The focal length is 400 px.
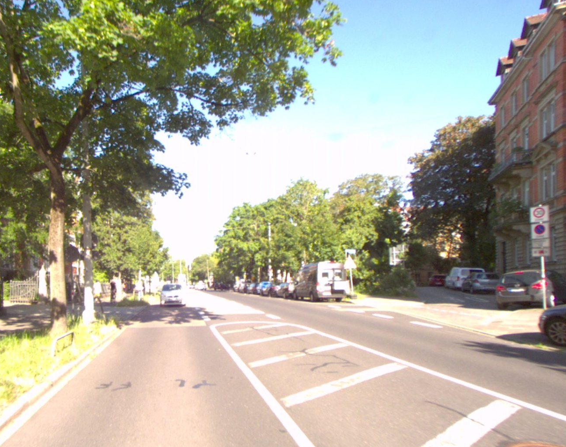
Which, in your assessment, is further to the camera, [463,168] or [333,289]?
[463,168]

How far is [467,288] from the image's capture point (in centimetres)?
3325

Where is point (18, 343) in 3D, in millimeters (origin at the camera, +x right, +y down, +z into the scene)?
(-5776, 2548, 7305)

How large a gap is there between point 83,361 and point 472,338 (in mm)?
10015

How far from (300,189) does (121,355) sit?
4588cm

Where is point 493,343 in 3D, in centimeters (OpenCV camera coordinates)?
(487, 303, 1109)

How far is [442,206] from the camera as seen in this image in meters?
45.5

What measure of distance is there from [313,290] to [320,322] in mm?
13754

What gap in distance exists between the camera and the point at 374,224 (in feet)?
143

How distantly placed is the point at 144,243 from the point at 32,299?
30.8ft

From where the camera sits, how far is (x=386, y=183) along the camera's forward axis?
76.6 metres

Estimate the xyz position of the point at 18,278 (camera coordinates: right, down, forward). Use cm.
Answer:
(-1777, 337, 2306)

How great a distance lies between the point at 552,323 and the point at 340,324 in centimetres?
543

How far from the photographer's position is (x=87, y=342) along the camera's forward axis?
8.39 m

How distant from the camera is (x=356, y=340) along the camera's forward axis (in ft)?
35.4

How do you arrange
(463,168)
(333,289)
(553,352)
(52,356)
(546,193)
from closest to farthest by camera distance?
(52,356) < (553,352) < (333,289) < (546,193) < (463,168)

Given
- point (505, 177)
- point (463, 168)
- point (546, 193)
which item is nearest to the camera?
point (546, 193)

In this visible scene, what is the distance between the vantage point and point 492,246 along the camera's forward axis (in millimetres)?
43140

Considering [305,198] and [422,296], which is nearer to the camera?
[422,296]

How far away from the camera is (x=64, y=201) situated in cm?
1085

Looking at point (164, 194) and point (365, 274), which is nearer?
point (164, 194)

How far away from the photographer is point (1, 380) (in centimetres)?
462

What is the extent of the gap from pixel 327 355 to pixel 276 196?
5521 centimetres
